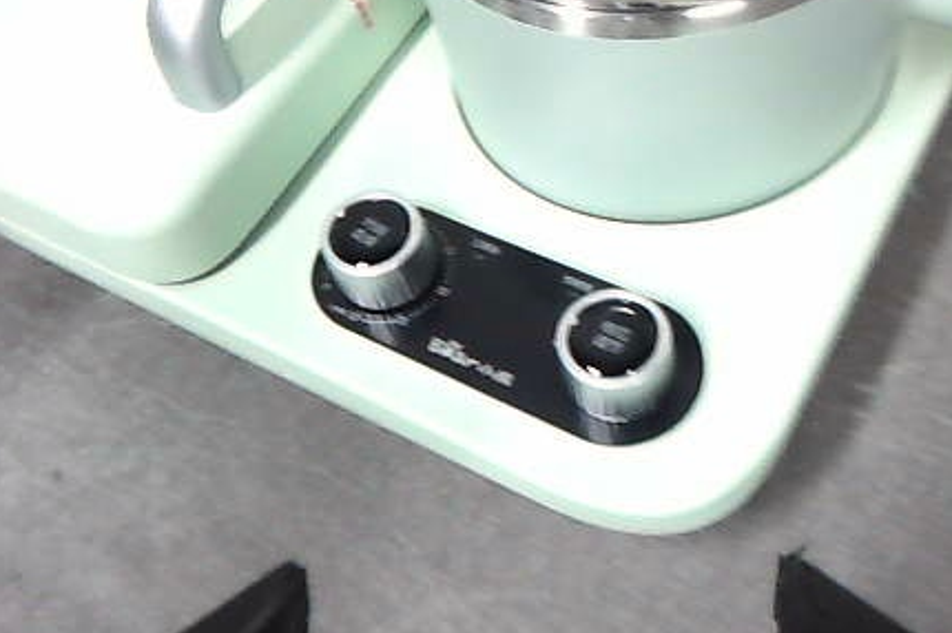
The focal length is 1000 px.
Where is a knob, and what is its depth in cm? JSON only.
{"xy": [377, 244], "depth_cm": 30.8}
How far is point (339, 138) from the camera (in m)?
0.358
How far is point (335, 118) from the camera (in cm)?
35.4
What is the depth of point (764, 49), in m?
0.260
